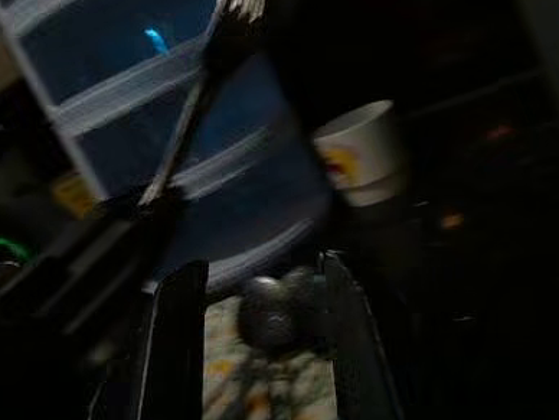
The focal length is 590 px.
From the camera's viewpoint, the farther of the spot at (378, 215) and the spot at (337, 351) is the spot at (378, 215).
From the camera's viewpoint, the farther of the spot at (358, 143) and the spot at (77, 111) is the spot at (358, 143).
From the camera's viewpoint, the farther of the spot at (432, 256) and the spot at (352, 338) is the spot at (432, 256).
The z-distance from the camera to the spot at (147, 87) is 500mm.
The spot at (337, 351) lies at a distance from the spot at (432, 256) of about 358mm.
